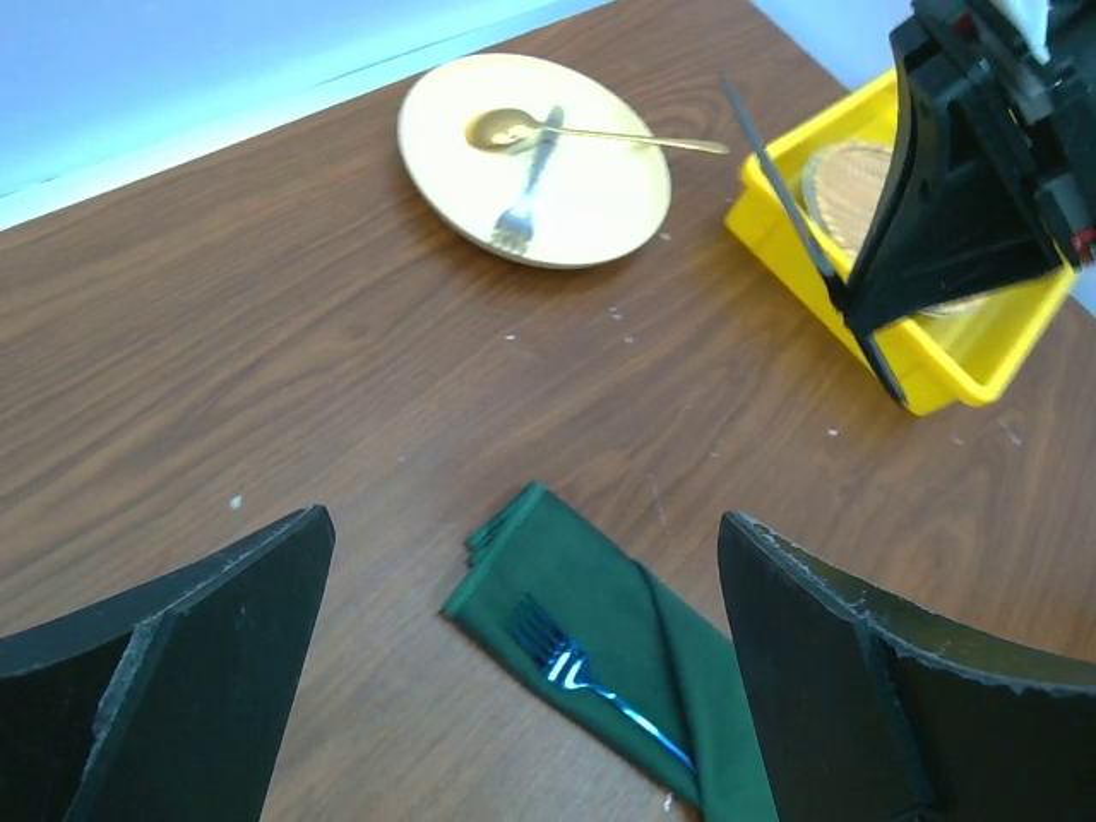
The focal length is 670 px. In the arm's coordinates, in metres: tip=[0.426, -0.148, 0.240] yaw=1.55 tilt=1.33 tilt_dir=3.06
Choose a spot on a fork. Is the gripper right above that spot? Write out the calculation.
Fork: at (557, 655)
Spot straight below the gripper: (424, 662)
Gap right in the picture ≈ 0.068 m
Gap up in the picture ≈ 0.006 m
Picture right, in the arm's axes = (cos(yaw), sin(yaw)) = (cos(1.55), sin(1.55)) = (0.021, 1.000)
Picture up, in the arm's axes = (-sin(yaw), cos(yaw)) = (-1.000, 0.021)
Move = gap right × picture right + gap up × picture up = 0.068 × (0.021, 1.000) + 0.006 × (-1.000, 0.021) = (-0.005, 0.068) m
New position = tip + move = (0.426, -0.148) + (-0.005, 0.068) = (0.421, -0.080) m
Distance to move = √((-0.005)² + 0.068²) = 0.068 m
Lined up (within 0.02 m)? 0.068 ≥ 0.02, so no
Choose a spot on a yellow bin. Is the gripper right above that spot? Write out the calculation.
Yellow bin: at (956, 369)
Spot straight below the gripper: (424, 662)
Gap right in the picture ≈ 0.345 m
Gap up in the picture ≈ 0.199 m
Picture right, in the arm's axes = (cos(yaw), sin(yaw)) = (cos(1.55), sin(1.55)) = (0.021, 1.000)
Picture up, in the arm's axes = (-sin(yaw), cos(yaw)) = (-1.000, 0.021)
Move = gap right × picture right + gap up × picture up = 0.345 × (0.021, 1.000) + 0.199 × (-1.000, 0.021) = (-0.192, 0.349) m
New position = tip + move = (0.426, -0.148) + (-0.192, 0.349) = (0.234, 0.201) m
Distance to move = √((-0.192)² + 0.349²) = 0.398 m
Lined up (within 0.02 m)? 0.398 ≥ 0.02, so no
